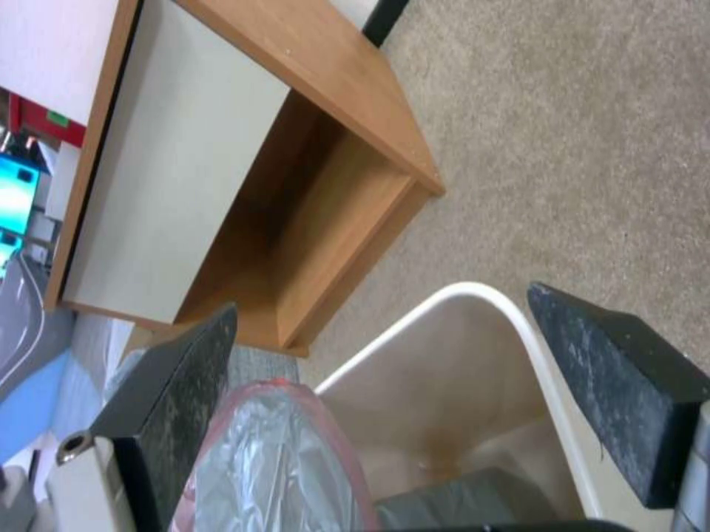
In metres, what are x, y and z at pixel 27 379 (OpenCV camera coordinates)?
(-3.577, 0.906, 3.876)

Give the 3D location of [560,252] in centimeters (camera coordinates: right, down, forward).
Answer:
(24.4, -1.4, 43.1)

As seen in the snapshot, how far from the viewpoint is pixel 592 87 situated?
1.436ft

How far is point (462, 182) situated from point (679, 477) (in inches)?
19.96

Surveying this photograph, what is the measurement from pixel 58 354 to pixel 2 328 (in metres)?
0.521

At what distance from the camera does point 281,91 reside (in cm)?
41.7

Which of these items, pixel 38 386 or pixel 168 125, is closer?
pixel 168 125

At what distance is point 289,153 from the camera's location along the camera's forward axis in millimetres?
820

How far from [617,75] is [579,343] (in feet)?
1.450

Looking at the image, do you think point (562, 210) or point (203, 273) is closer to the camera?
point (562, 210)

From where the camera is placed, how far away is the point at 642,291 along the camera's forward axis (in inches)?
14.39

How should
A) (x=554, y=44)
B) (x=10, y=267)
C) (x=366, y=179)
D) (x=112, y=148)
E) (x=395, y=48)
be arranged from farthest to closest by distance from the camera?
(x=10, y=267) > (x=395, y=48) > (x=366, y=179) > (x=554, y=44) > (x=112, y=148)

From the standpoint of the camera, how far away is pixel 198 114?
39.9cm

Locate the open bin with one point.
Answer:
[458,370]

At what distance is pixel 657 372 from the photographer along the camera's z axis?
0.078m

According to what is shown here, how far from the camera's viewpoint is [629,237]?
1.255 feet

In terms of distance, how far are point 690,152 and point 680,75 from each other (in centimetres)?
6.7

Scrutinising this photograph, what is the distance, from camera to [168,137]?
1.321ft
